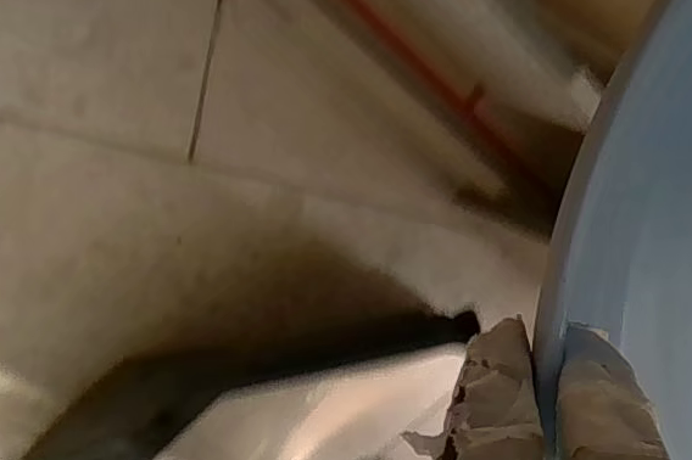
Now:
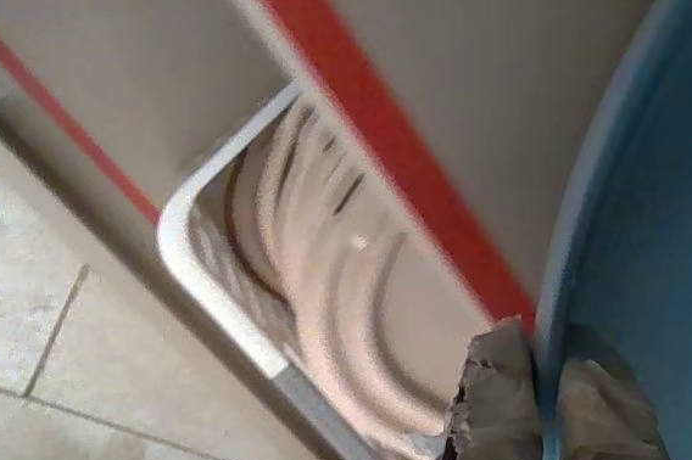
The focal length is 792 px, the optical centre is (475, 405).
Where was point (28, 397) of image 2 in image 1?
[192, 163]
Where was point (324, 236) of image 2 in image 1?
out of view
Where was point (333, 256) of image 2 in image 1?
out of view
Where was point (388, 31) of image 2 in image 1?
out of view
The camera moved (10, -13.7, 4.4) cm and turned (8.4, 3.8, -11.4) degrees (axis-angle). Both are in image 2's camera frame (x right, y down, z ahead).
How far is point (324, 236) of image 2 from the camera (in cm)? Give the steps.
In image 1: out of view, so can't triangulate
Estimated depth ≈ 24.0 cm
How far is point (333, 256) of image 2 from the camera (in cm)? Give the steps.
In image 1: out of view, so can't triangulate
Estimated depth ≈ 24.0 cm
